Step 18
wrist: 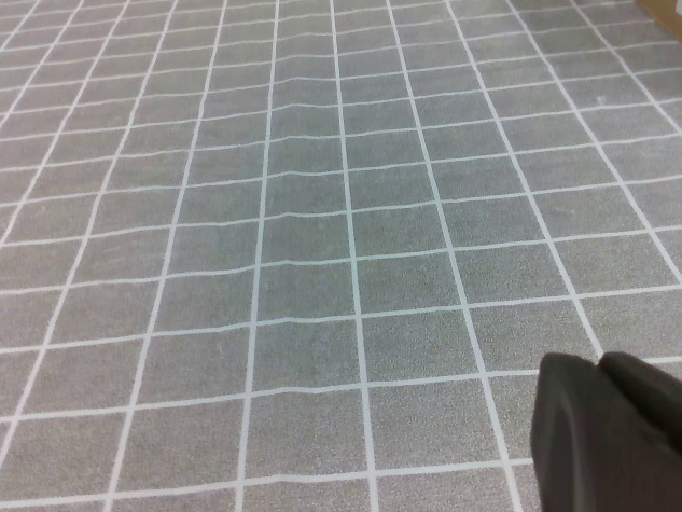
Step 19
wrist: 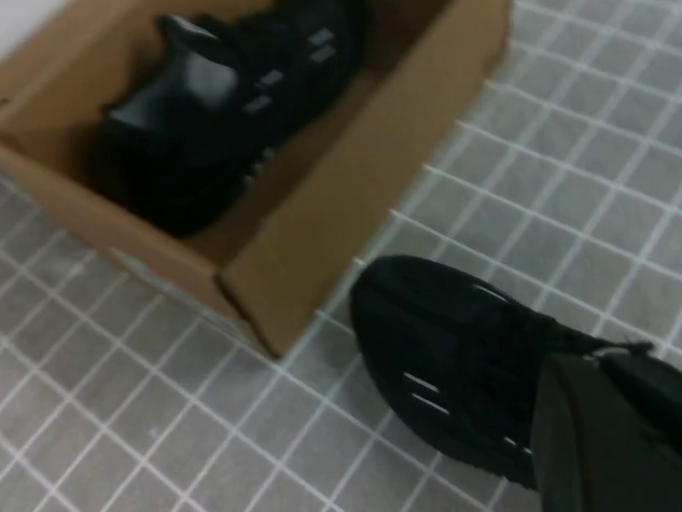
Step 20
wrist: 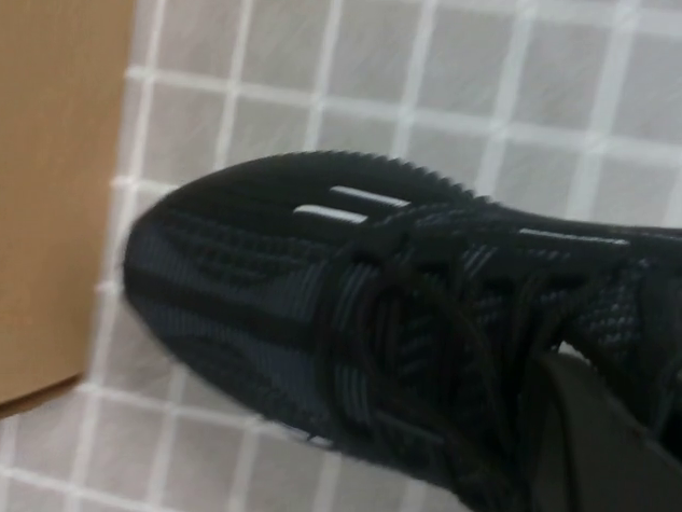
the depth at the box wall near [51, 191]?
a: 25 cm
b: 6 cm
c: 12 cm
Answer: a: 25 cm
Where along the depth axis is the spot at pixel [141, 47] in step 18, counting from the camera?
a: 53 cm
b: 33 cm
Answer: a: 53 cm
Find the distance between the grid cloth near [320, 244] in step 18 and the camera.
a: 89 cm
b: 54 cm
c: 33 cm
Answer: c: 33 cm
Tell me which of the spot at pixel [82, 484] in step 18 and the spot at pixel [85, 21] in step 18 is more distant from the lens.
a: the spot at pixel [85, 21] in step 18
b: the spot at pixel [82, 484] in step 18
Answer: a: the spot at pixel [85, 21] in step 18
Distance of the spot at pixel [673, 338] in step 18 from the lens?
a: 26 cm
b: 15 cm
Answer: a: 26 cm
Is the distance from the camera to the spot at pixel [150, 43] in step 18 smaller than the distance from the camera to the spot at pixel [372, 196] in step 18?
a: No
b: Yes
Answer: a: No
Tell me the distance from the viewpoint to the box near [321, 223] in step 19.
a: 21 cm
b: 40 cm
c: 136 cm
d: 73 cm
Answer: b: 40 cm
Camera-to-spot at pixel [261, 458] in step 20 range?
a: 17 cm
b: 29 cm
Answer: b: 29 cm
